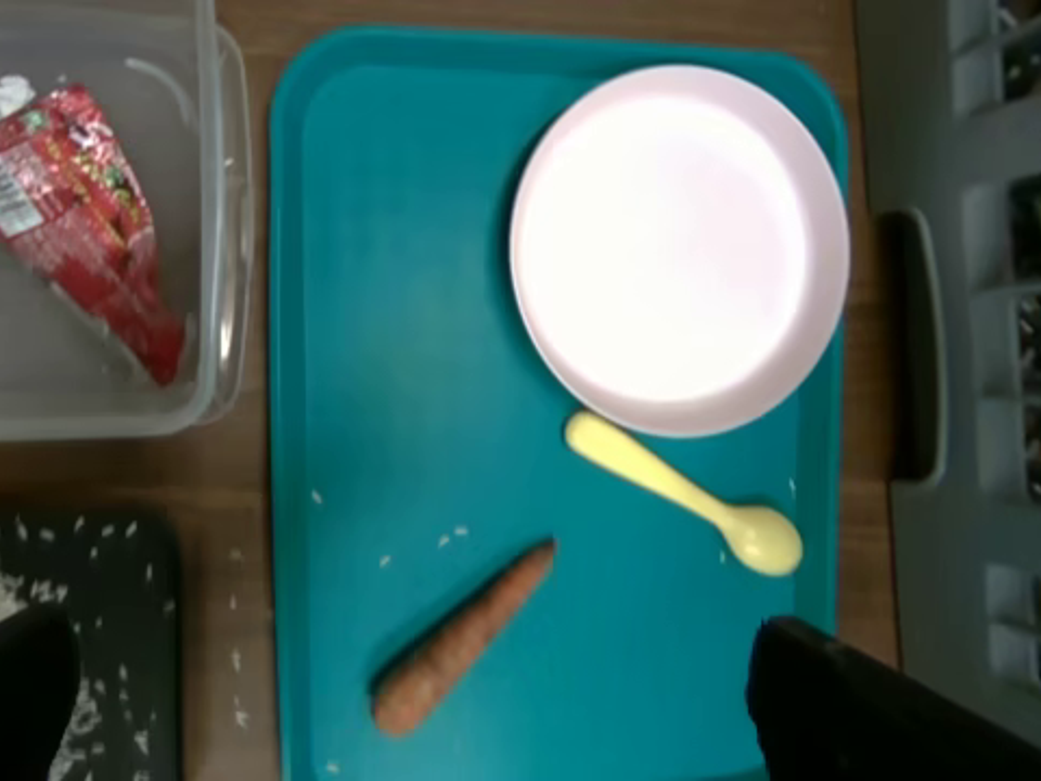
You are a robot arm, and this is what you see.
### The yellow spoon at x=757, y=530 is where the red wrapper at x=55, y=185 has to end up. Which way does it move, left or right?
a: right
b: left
a

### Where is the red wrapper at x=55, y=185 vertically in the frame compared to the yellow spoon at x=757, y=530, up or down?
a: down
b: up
b

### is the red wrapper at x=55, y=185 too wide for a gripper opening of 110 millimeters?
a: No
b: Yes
a

